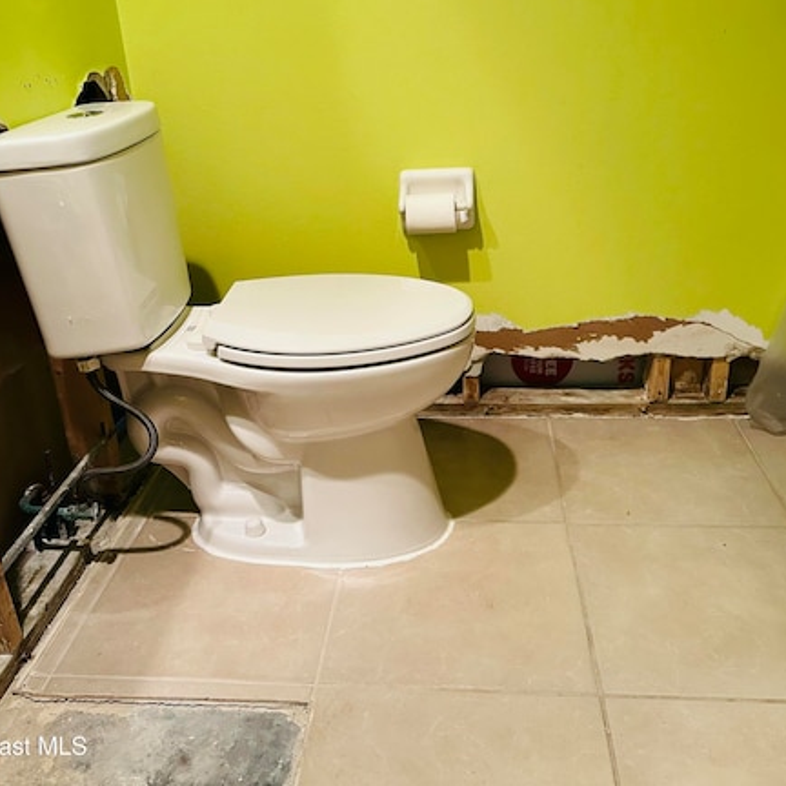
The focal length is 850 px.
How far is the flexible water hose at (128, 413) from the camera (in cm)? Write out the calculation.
Opposite edges: (98, 370), (98, 477)
Actual size ≈ 17.8 cm
Size in the image = 477 − 370 = 107 px
Distance from the camera = focal length × actual size ÷ size in the image = 850 × 17.8 ÷ 107 = 141.4 cm
